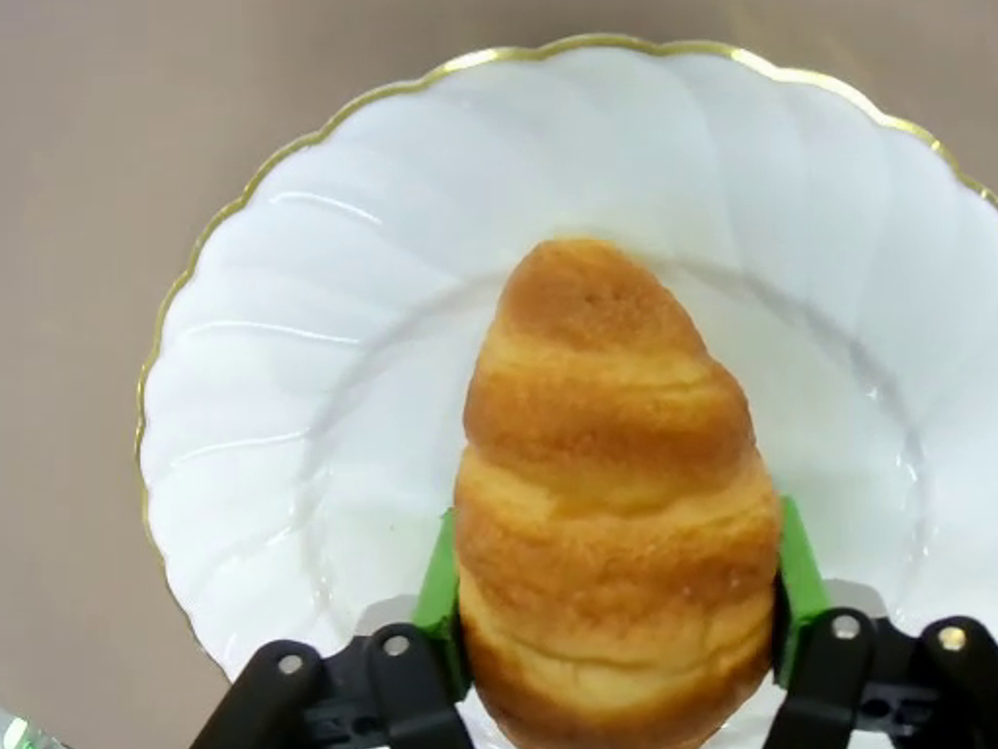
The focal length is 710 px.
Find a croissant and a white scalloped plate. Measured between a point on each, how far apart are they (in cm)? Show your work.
Croissant: at (613, 510), depth: about 10.5 cm
White scalloped plate: at (310, 352), depth: about 13.2 cm
Difference in the image plane: about 6.3 cm
Depth difference = 13.2 - 10.5 = 2.7 cm
Straight-line distance = sqrt(difference in the image plane^2 + depth difference^2) = sqrt(6.3^2 + 2.7^2) = 6.9 cm
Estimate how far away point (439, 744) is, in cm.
7.9
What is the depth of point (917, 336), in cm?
12.7
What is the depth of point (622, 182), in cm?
11.8
